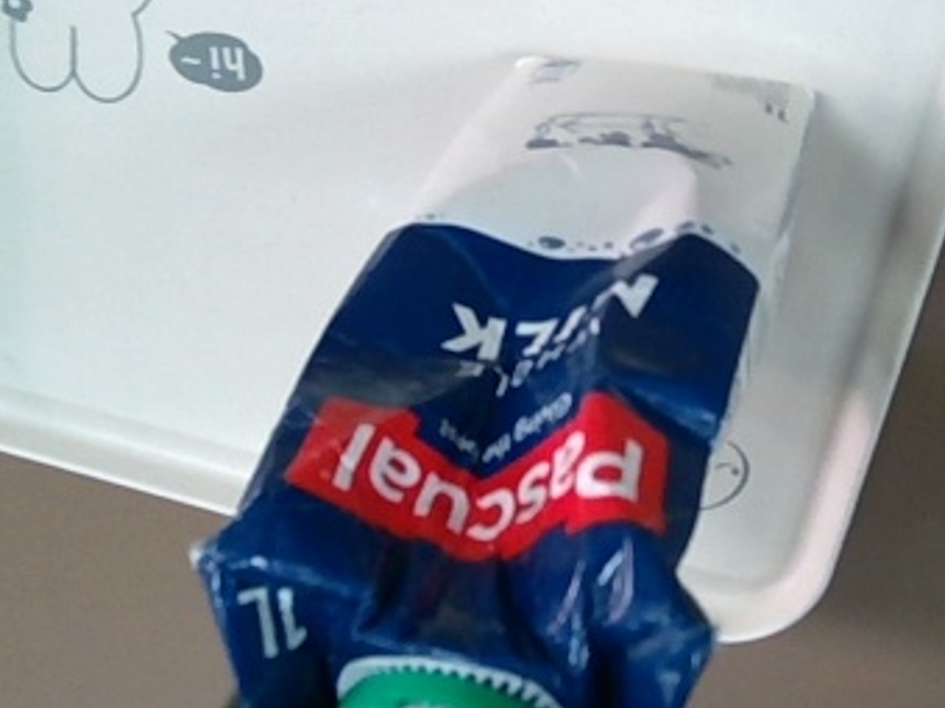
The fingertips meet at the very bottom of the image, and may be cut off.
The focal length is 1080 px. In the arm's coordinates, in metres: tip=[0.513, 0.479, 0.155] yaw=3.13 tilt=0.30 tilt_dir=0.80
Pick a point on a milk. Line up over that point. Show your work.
Milk: at (505, 436)
Where the gripper would land: (468, 692)
Gap right in the picture ≈ 0.009 m
Gap up in the picture ≈ 0.048 m
Picture right, in the arm's axes = (cos(yaw), sin(yaw)) = (cos(3.13), sin(3.13)) = (-1.000, 0.012)
Picture up, in the arm's axes = (-sin(yaw), cos(yaw)) = (-0.012, -1.000)
Move = gap right * picture right + gap up * picture up = 0.009 * (-1.000, 0.012) + 0.048 * (-0.012, -1.000) = (-0.010, -0.048) m
New position = tip + move = (0.513, 0.479) + (-0.010, -0.048) = (0.503, 0.431) m
Distance to move = sqrt((-0.010)^2 + (-0.048)^2) = 0.049 m
Lined up before the move (within 0.02 m)? 0.049 >= 0.02, so no
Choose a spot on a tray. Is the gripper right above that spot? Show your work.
Tray: at (143, 268)
Where the gripper would land: (468, 692)
Gap right in the picture ≈ -0.147 m
Gap up in the picture ≈ 0.010 m
Picture right, in the arm's axes = (cos(yaw), sin(yaw)) = (cos(3.13), sin(3.13)) = (-1.000, 0.012)
Picture up, in the arm's axes = (-sin(yaw), cos(yaw)) = (-0.012, -1.000)
Move = gap right * picture right + gap up * picture up = -0.147 * (-1.000, 0.012) + 0.010 * (-0.012, -1.000) = (0.147, -0.012) m
New position = tip + move = (0.513, 0.479) + (0.147, -0.012) = (0.660, 0.467) m
Distance to move = sqrt(0.147^2 + (-0.012)^2) = 0.147 m
Lined up (within 0.02 m)? 0.147 >= 0.02, so no
